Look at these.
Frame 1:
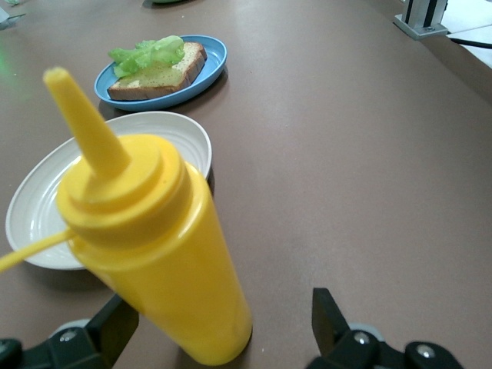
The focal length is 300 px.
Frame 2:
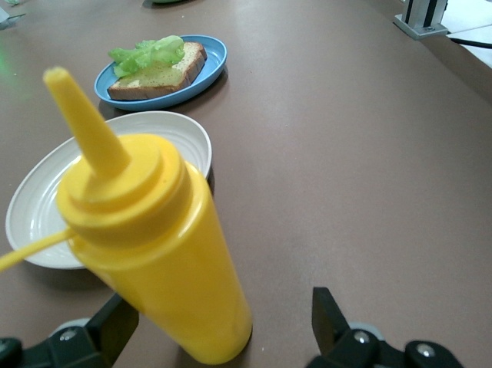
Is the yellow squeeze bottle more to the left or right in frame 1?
left
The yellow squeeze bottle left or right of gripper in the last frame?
left
